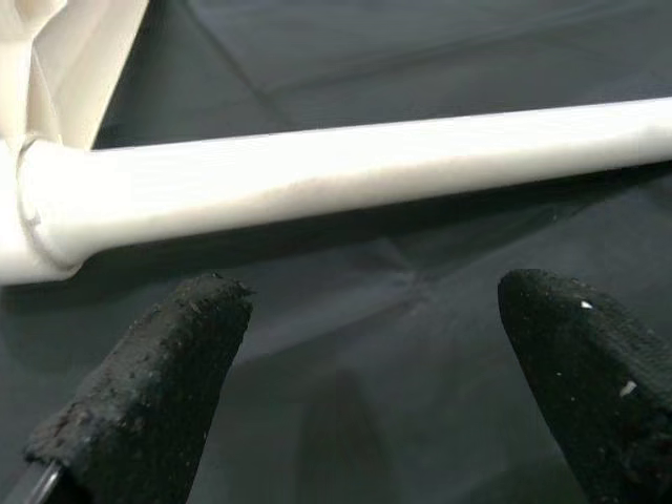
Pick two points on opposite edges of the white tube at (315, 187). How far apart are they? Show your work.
True span ≈ 24.0 cm
Endpoints: (20, 208), (619, 167)
Span in the image = sqrt((619 - 20)^2 + (208 - 167)^2) = 600 px
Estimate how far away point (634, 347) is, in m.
0.064
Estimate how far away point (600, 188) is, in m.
0.204
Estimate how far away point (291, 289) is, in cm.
17.1
